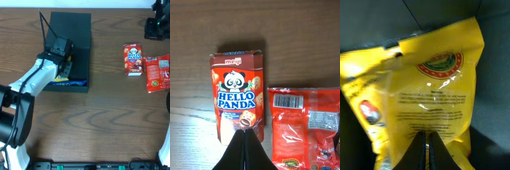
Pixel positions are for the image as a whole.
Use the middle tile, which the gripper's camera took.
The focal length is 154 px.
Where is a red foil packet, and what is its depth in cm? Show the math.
Location: (307, 125)
Edge pixels: (272, 128), (338, 128)
Apparent span = 338 - 272 = 66 px
True span: about 9.5 cm
Distance from the camera = focal length * true span / apparent span = 154 * 9.5 / 66 = 22.2 cm
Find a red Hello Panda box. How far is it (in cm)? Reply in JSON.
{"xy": [236, 94], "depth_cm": 22.6}
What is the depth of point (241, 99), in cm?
22.7
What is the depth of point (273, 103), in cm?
24.1
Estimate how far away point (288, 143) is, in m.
0.243
